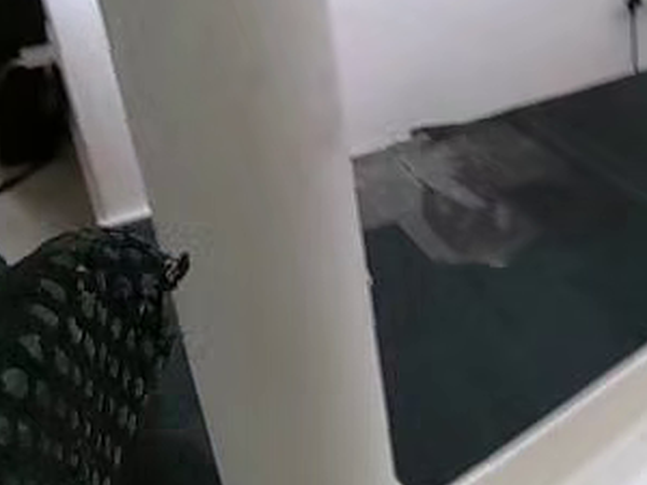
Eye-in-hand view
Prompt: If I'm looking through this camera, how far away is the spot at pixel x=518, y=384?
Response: 13.2 in

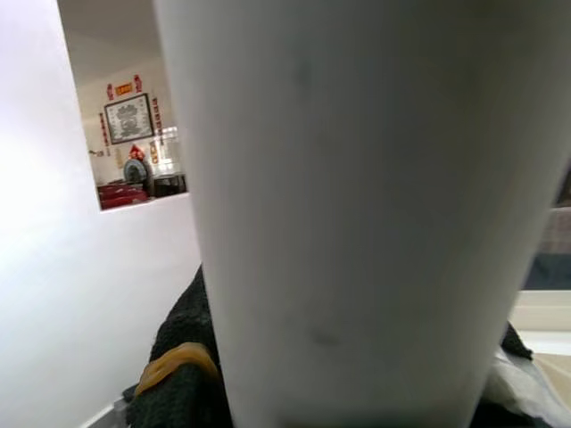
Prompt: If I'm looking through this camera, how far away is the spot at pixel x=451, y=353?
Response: 2.5 in

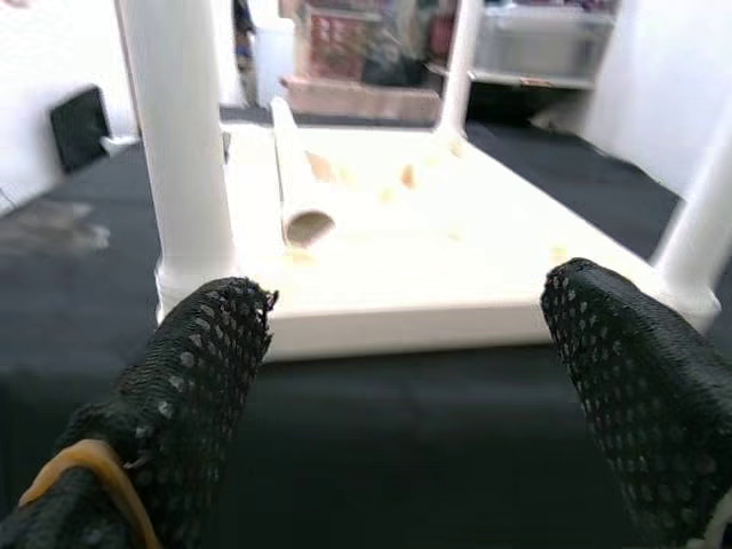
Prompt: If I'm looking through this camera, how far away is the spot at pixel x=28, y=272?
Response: 14.5 in

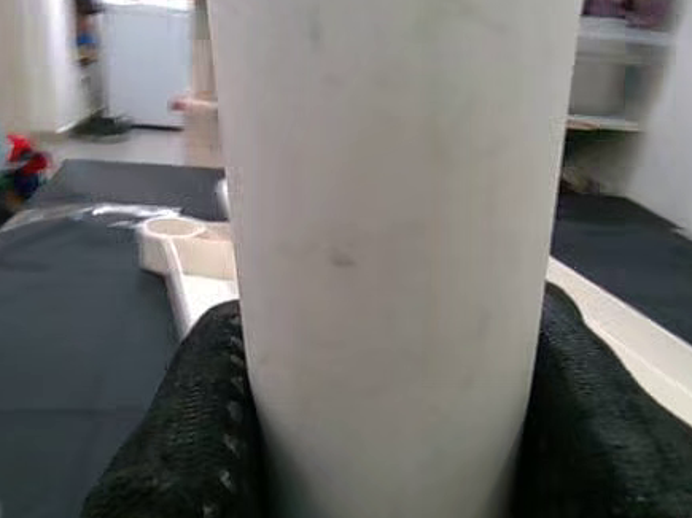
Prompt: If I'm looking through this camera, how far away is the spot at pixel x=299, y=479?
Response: 2.7 in

